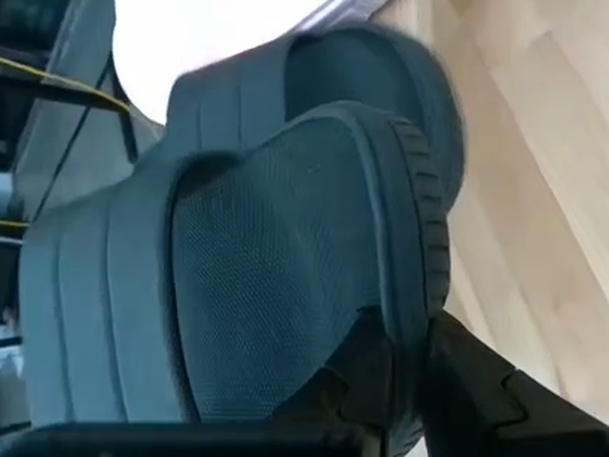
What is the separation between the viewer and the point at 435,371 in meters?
0.078

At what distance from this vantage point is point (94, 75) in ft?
10.996

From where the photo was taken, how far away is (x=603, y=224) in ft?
0.881

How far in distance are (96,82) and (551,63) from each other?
3.491 meters

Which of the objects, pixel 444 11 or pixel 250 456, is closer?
pixel 250 456

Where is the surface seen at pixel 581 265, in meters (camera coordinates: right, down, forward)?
(0.170, 0.023, 0.278)

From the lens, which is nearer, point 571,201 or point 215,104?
point 215,104

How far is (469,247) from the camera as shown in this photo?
1.112ft

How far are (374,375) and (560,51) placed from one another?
0.987 ft

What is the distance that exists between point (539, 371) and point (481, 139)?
16.4 cm

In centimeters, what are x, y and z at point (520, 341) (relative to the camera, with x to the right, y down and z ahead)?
(14.5, 7.6, 30.7)

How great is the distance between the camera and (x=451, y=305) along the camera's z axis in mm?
349

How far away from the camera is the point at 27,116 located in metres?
4.639

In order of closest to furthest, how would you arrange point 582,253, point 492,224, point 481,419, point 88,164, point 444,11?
point 481,419 < point 582,253 < point 492,224 < point 444,11 < point 88,164

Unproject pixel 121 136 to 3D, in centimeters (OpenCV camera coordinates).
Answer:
(-108.4, -54.9, 304.3)

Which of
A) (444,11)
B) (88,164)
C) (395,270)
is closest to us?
(395,270)

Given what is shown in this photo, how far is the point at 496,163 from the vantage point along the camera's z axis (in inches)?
12.74

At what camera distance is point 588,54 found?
27.8 centimetres

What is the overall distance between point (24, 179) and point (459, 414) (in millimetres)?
5228

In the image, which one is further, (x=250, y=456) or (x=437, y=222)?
(x=437, y=222)

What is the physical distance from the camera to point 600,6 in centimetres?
27.4

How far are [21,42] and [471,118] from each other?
4273 millimetres

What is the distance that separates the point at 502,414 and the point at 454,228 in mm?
306
